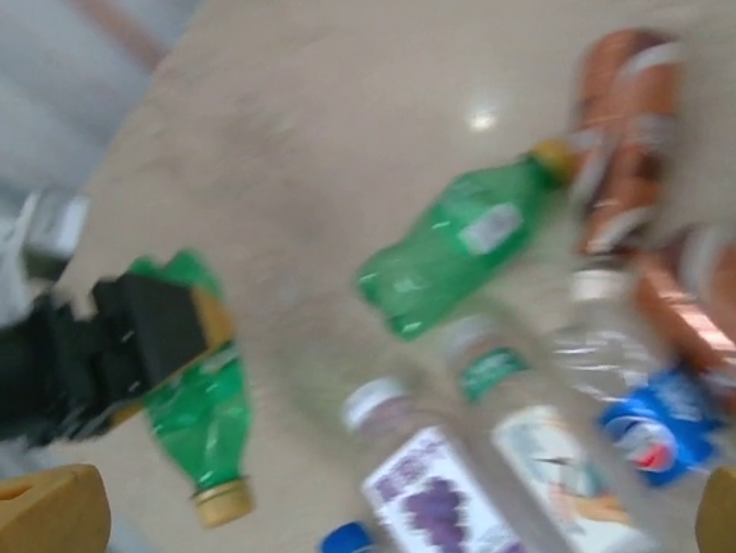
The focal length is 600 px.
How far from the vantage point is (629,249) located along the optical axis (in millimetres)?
330

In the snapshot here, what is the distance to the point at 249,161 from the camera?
55.4cm

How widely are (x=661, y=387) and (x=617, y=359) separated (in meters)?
0.024

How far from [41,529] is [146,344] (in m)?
0.221

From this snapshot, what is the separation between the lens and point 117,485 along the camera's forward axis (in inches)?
18.98

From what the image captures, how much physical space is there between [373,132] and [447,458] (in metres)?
0.281

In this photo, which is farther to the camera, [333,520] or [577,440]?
[333,520]

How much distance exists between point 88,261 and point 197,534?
0.311 m

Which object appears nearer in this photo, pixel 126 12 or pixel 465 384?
pixel 465 384

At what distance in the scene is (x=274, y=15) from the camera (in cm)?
62.1

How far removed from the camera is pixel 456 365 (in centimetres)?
34.7

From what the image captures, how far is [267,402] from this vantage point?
17.51 inches

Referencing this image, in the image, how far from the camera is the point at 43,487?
84mm

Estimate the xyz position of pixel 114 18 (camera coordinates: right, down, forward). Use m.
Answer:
(-0.291, -0.295, 0.697)

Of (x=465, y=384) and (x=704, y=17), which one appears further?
(x=704, y=17)

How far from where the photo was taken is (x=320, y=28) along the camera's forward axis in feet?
1.902

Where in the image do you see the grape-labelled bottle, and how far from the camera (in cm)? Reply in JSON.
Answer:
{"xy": [447, 528], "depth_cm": 31.0}

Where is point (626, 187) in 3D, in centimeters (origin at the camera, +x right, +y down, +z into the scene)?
(14.6, -5.0, 32.9)
